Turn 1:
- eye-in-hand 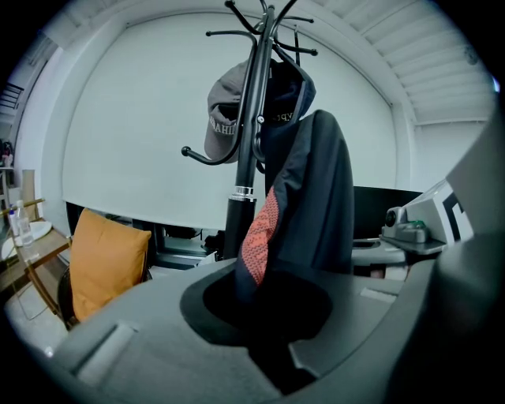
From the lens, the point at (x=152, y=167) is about 0.462 metres away.
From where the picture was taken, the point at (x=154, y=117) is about 0.423 metres away.
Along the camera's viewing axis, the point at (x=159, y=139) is 0.450 metres out.
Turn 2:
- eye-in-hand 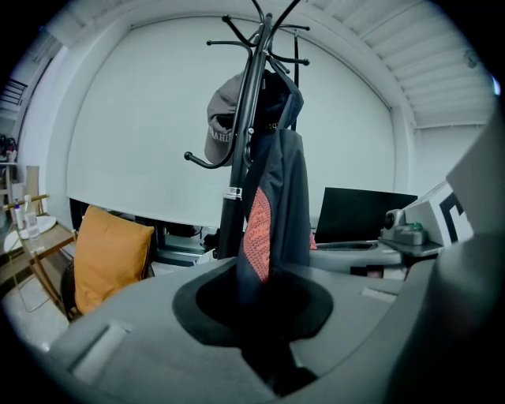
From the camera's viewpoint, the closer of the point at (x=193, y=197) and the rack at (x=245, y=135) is the rack at (x=245, y=135).
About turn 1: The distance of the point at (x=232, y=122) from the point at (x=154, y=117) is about 0.566 metres.
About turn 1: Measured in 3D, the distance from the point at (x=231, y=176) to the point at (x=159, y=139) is 0.406 metres.
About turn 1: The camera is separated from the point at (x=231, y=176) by 0.549 metres.
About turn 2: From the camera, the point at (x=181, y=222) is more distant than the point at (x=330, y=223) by 0.109 metres.
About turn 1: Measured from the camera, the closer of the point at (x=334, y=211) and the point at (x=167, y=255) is the point at (x=334, y=211).
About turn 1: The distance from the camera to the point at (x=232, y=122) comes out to 0.209 metres.
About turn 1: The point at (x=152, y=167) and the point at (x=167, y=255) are 0.622 metres apart.
